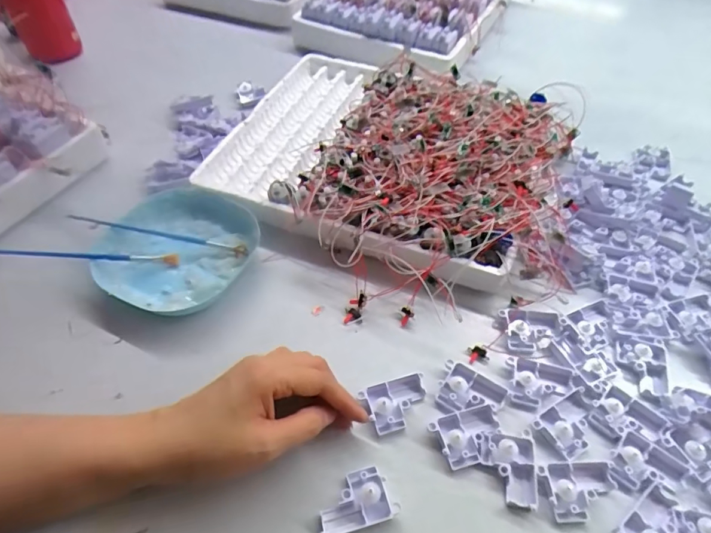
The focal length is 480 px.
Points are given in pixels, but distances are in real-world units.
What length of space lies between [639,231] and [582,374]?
0.187 meters

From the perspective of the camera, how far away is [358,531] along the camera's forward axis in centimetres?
30.5

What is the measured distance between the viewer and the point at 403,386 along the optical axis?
0.367 m

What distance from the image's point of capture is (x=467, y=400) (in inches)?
14.21

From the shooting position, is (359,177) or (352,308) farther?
(359,177)

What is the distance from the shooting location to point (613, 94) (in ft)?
2.114

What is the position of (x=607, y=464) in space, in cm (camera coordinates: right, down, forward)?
(17.5, 13.8, 33.1)

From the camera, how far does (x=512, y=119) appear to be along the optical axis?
1.700 feet

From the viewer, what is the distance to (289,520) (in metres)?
0.307

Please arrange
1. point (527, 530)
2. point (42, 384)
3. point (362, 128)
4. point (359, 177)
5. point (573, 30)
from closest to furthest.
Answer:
1. point (527, 530)
2. point (42, 384)
3. point (359, 177)
4. point (362, 128)
5. point (573, 30)

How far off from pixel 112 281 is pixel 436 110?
37.3 cm

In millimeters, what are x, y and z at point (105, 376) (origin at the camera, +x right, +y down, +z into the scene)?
(-199, 87, 379)

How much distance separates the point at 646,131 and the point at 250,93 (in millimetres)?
511

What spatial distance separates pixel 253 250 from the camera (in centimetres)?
43.8

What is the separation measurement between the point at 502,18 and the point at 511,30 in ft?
0.161

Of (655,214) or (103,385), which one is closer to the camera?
(103,385)

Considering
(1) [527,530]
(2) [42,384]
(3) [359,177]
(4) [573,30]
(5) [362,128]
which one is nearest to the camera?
(1) [527,530]

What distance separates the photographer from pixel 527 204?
44.1 cm

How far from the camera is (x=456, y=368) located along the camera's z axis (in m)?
0.374

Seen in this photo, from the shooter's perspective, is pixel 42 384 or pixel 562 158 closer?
pixel 42 384

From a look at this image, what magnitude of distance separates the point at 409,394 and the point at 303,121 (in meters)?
0.350

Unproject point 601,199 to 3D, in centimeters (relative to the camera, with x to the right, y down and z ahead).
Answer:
(24.9, -6.7, 48.1)

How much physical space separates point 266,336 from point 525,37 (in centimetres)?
60.1
